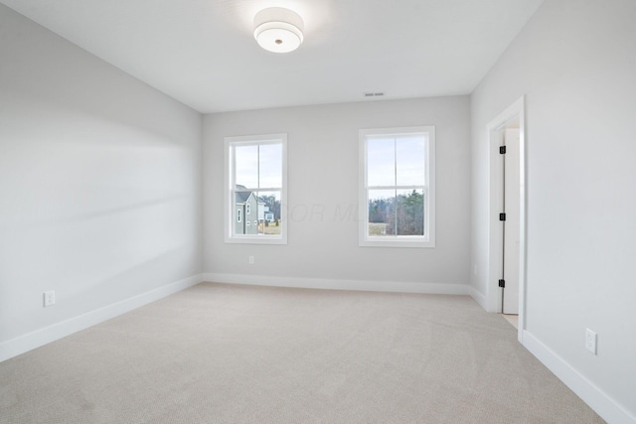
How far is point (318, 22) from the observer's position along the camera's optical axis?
2.59 metres

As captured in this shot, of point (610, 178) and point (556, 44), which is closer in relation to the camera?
point (610, 178)

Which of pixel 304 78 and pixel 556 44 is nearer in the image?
pixel 556 44

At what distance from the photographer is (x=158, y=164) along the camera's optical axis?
4.05 metres

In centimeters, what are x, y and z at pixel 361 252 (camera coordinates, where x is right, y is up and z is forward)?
(64, -61, 451)

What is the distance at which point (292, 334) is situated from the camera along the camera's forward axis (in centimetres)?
292

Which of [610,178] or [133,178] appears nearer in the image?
[610,178]

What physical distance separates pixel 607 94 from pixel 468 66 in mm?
1920

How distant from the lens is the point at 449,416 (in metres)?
1.73

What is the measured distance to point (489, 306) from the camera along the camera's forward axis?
350 cm

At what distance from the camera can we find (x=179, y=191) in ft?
14.7

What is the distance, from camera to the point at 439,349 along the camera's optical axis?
8.50 feet

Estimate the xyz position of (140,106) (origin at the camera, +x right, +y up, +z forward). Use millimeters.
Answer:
(-2213, 1314, 3771)

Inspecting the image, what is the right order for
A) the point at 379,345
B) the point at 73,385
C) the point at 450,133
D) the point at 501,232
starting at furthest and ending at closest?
1. the point at 450,133
2. the point at 501,232
3. the point at 379,345
4. the point at 73,385

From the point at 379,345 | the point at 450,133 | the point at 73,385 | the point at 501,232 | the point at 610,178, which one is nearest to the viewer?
the point at 610,178

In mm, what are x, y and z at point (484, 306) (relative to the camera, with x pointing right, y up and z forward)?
(1988, -1127, 3609)

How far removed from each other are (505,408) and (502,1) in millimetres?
2873

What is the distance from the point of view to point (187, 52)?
3.08 m

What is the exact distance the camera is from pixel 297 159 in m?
4.70

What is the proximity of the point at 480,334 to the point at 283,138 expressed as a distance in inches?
143

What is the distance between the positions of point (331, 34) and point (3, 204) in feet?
10.1

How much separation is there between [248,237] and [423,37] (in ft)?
11.8

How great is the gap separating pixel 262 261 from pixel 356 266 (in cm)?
148
